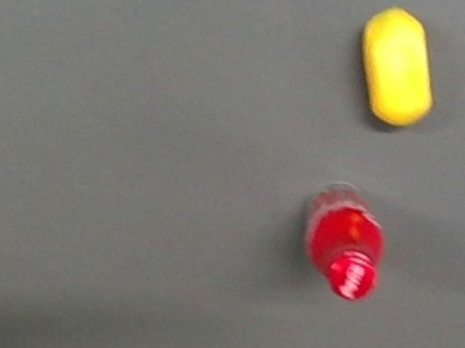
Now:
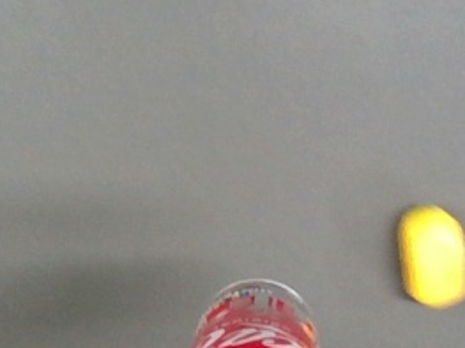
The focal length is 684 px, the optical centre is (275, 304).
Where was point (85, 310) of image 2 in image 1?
[35, 138]
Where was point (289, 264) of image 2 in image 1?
[246, 85]
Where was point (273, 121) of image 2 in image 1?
out of view
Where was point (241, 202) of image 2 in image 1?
[194, 14]
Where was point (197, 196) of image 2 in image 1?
[147, 8]
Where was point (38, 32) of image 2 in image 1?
out of view
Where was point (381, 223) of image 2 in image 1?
[343, 38]
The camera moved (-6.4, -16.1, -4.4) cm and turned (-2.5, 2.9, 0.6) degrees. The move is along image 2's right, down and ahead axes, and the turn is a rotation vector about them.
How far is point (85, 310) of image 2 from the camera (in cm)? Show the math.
Match in image 1: (35, 138)
Lens distortion: small
Without the rotation = (35, 138) rotated by (2.5, -2.9, -0.6) degrees = (-10, 105)
Shift in y = 105 - 310 = -205 px
Pixels from centre = 105 - 304 = -199 px
Depth = (focal length · move down - pixels from centre · move ahead) / shift = (684 · (-16.1) - (-199) · (-4.4)) / (-205) = (-11012.4 - 875.6) / (-205) = -11888 / (-205) = 58.0 cm
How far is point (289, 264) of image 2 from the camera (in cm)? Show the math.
Match in image 1: (246, 85)
Lens distortion: small
Without the rotation = (246, 85) rotated by (2.5, -2.9, -0.6) degrees = (208, 51)
Shift in y = 51 - 264 = -213 px
Pixels from centre = 51 - 304 = -253 px
Depth = (focal length · move down - pixels from centre · move ahead) / shift = (684 · (-16.1) - (-253) · (-4.4)) / (-213) = (-11012.4 - 1113.2) / (-213) = -12125.6 / (-213) = 56.9 cm
